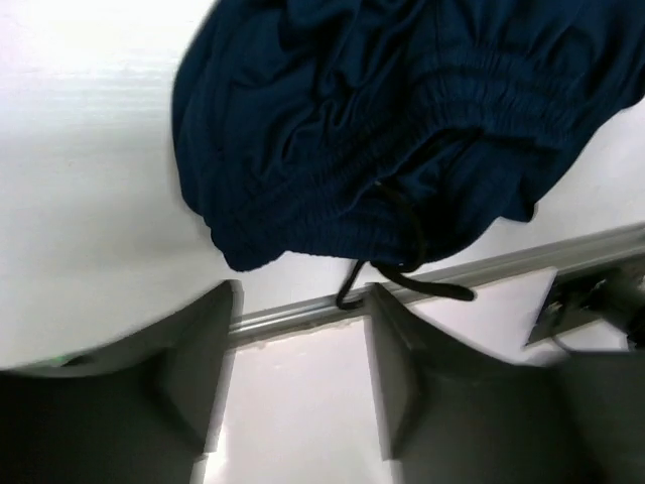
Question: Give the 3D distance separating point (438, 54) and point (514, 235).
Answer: roughly 22.5 centimetres

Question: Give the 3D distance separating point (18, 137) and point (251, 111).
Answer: roughly 11.8 centimetres

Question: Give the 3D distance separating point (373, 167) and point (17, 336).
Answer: roughly 24.7 centimetres

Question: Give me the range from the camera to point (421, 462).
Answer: Somewhere near 7.7 centimetres.

